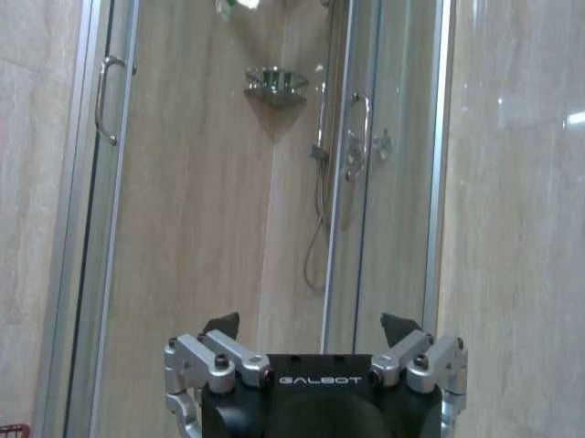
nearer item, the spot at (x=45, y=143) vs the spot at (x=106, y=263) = the spot at (x=106, y=263)
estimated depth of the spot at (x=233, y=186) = 57.6 inches
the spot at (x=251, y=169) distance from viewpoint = 60.3 inches
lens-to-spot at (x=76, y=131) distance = 39.5 inches
